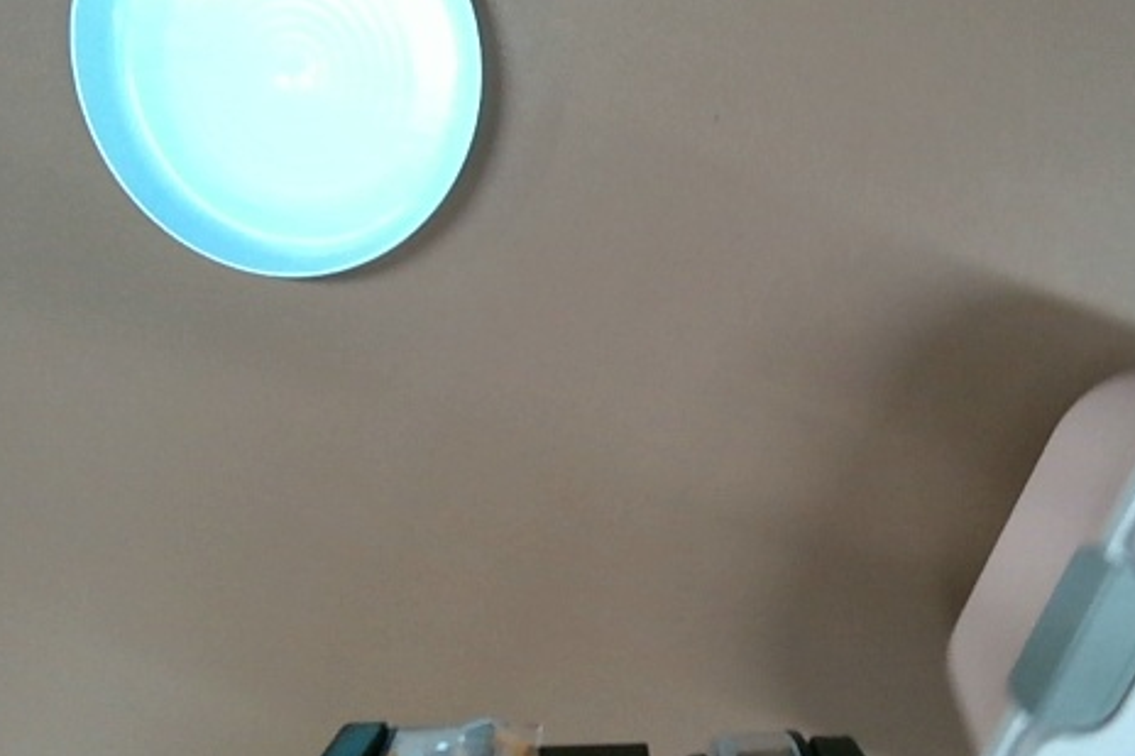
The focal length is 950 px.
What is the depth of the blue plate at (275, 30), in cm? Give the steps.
Physical size ≈ 18.5 cm
Opposite edges: (72, 58), (480, 58)
Apparent size = 480 − 72 = 408 px
Depth = focal length × physical size ÷ apparent size = 950 × 18.5 ÷ 408 = 43.1 cm
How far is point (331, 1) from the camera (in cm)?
42.2
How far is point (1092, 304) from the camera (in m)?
0.45
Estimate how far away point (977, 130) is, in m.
0.43
